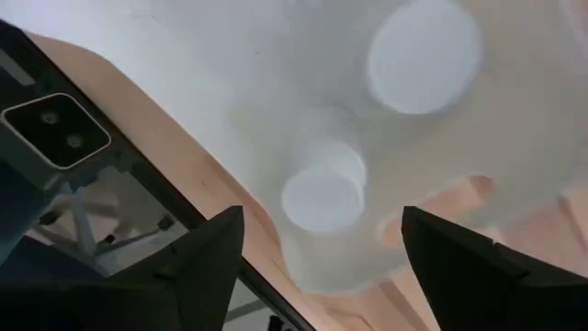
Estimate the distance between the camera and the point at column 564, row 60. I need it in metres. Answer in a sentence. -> The depth is 0.155 meters.
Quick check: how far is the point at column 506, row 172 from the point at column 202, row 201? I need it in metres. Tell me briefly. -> About 0.213 meters, straight-line.
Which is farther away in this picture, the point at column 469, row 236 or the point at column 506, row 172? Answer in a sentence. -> I'd go with the point at column 506, row 172.
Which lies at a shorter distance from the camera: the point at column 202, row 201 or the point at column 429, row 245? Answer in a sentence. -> The point at column 429, row 245 is in front.
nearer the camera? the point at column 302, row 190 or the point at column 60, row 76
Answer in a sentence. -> It looks like the point at column 302, row 190 is nearer.
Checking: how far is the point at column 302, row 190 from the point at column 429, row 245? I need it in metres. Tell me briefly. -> 0.054 meters or so.
